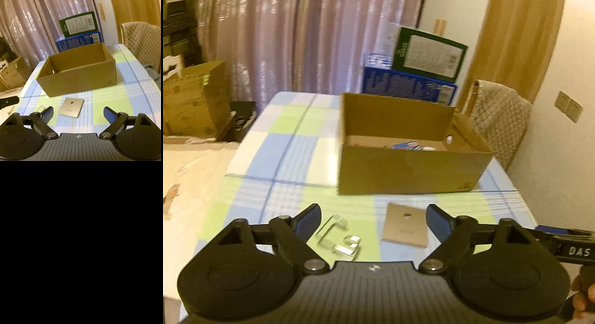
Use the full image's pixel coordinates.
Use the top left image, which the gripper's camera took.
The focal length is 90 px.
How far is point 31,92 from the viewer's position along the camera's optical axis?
0.53 m

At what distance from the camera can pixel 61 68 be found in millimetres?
590

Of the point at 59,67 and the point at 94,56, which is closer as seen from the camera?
the point at 94,56

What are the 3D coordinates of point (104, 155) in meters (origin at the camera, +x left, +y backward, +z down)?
(-0.013, -0.036, 0.040)

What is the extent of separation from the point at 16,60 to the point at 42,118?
4.694ft

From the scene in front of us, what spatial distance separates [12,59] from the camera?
1573 mm

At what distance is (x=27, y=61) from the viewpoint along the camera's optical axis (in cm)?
176.6

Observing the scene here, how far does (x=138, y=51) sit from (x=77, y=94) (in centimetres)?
63.2

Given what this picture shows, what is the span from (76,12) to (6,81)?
60.57 inches

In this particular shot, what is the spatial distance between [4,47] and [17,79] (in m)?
1.04

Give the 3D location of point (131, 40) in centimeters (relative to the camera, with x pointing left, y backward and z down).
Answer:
(-40.2, -61.0, -32.7)

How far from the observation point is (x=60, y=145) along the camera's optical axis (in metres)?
0.04

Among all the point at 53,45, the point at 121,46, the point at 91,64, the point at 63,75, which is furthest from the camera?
the point at 53,45

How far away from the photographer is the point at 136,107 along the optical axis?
0.942 ft

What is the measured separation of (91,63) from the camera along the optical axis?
1.863 ft

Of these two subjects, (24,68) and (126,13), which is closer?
(126,13)

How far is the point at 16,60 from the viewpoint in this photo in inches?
43.09
